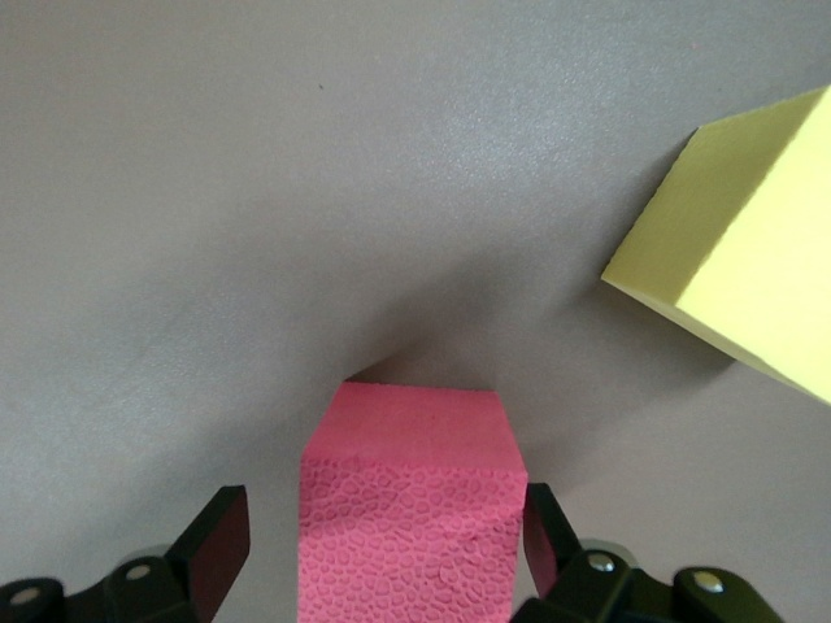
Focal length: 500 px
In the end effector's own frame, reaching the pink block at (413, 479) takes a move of 0.4in right, 0.7in up and 1.1in back.
